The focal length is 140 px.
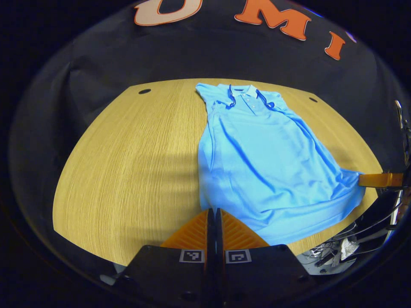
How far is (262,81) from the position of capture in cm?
58.9

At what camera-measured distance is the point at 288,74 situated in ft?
1.677

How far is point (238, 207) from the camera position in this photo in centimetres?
18.6

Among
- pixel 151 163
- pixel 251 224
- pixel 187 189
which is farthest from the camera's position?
pixel 151 163

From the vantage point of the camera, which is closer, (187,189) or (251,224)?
(251,224)

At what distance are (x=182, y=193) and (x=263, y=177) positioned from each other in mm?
143

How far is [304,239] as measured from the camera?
13.9 cm

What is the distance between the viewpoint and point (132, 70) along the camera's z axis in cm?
47.2

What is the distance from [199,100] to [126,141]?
276 mm

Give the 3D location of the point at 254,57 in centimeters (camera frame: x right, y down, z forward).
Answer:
(21.8, -51.2, 45.5)

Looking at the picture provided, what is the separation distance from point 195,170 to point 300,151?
0.247 metres

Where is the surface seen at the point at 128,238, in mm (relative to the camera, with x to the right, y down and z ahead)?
(-128, 153, 155)

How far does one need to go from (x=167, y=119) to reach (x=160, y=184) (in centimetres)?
21.7

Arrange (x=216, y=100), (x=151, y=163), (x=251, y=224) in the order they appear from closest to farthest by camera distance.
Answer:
(x=251, y=224)
(x=151, y=163)
(x=216, y=100)

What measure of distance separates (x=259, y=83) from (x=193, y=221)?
745mm

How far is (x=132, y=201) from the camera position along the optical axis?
202 mm

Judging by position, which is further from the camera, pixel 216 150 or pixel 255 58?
pixel 255 58

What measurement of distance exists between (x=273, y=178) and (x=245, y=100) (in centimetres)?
33.5

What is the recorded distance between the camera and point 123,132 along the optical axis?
12.93 inches

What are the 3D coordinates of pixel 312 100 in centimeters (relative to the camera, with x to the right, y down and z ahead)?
(55.8, -33.0, 50.9)

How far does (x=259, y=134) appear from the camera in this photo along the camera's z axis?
0.308 m

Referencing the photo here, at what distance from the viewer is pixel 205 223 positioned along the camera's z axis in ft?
0.368

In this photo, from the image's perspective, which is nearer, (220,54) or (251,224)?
(251,224)
